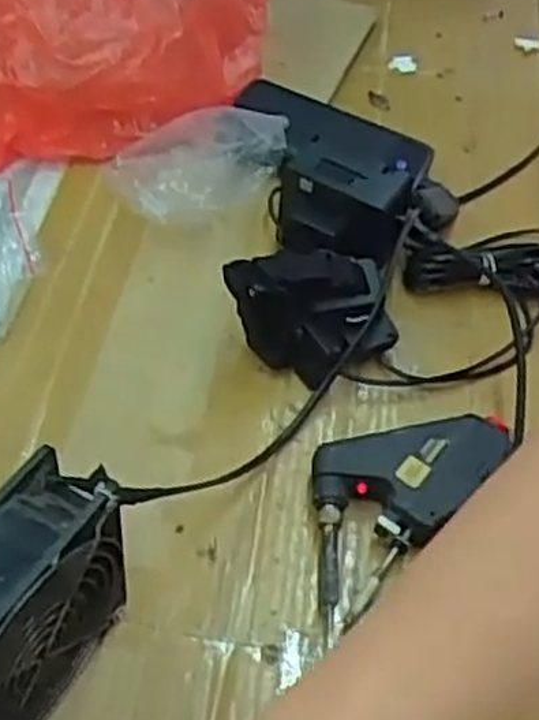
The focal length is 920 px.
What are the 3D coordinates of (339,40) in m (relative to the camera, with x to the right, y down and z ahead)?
(0.067, -0.308, 0.881)

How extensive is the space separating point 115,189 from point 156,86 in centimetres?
8.2

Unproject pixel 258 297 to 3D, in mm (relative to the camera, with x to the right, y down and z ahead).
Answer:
(-6, -37, 536)

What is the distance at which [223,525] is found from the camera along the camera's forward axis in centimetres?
51.9

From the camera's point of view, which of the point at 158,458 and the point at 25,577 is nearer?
the point at 25,577

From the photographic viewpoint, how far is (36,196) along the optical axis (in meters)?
0.680

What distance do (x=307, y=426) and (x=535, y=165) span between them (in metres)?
0.312

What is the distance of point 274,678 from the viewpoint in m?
0.465

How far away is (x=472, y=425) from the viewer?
541 mm

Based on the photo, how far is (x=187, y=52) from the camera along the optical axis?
70.2cm

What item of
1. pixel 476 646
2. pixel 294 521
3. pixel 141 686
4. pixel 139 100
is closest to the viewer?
pixel 476 646

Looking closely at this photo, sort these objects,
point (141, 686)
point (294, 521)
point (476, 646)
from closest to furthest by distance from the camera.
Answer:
1. point (476, 646)
2. point (141, 686)
3. point (294, 521)

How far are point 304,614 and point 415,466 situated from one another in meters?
0.101

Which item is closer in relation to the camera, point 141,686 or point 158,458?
point 141,686

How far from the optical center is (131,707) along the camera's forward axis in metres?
0.449

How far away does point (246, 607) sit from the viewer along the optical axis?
48.7 cm

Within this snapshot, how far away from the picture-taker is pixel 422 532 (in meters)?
0.500

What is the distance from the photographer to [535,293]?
62.7 cm

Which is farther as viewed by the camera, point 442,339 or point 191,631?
point 442,339

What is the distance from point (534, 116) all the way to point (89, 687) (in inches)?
24.54

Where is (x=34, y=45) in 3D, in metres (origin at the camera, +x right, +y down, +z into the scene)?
(-0.172, -0.230, 0.663)

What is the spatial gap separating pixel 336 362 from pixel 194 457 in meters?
0.105

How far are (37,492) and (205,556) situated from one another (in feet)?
0.433
